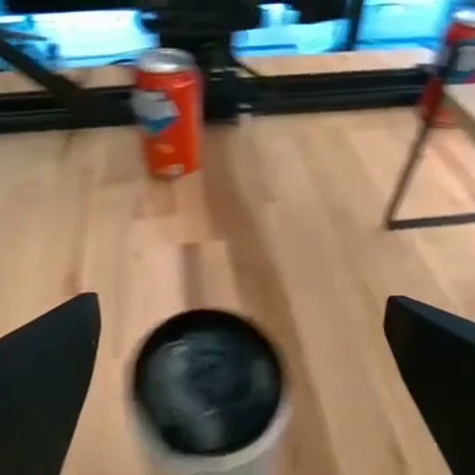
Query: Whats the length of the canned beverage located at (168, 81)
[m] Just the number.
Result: 0.128
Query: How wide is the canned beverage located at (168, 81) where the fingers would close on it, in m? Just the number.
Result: 0.066
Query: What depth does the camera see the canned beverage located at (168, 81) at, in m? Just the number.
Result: 0.393
